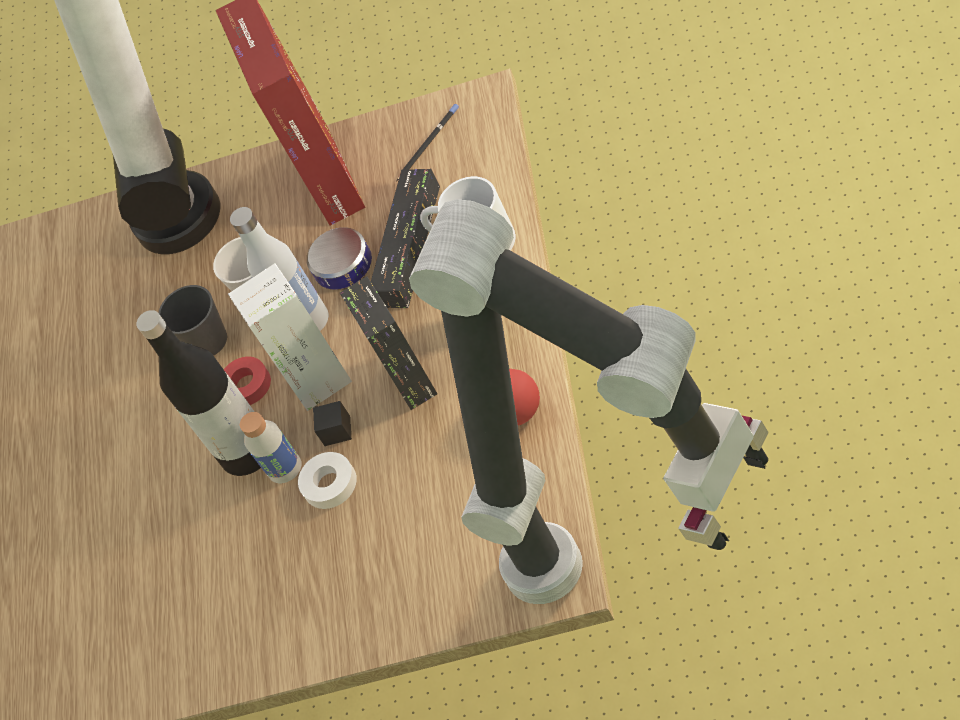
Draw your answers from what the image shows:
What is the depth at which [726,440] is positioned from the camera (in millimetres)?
1944

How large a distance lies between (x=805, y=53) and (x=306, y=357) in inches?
56.19

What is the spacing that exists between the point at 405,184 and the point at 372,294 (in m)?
0.30

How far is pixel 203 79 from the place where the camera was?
401.0cm

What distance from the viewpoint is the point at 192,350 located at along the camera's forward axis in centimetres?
241.4

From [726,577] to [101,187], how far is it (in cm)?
157.8

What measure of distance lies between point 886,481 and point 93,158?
1775mm

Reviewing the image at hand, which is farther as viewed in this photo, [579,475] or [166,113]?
[166,113]

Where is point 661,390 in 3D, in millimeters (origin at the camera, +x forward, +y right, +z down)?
(1811, 165, 28)

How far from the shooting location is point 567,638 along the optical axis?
306.2cm

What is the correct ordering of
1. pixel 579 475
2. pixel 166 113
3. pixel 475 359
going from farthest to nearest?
pixel 166 113 > pixel 579 475 > pixel 475 359

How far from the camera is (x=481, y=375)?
192.9 centimetres

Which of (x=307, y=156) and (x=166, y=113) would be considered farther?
(x=166, y=113)

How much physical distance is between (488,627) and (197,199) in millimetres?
834

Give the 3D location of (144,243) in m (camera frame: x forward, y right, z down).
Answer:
(2.822, -0.475, -0.165)

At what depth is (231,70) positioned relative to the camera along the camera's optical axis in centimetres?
400.0

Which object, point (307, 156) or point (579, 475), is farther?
point (307, 156)

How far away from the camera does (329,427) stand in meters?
2.52

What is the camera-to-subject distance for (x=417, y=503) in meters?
2.46

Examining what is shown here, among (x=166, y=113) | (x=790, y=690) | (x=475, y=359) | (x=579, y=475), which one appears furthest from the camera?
(x=166, y=113)

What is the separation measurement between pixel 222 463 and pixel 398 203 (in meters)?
0.43

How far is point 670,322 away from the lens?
6.021 feet

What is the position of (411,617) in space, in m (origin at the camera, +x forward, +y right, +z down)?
(2.376, -0.082, 0.307)
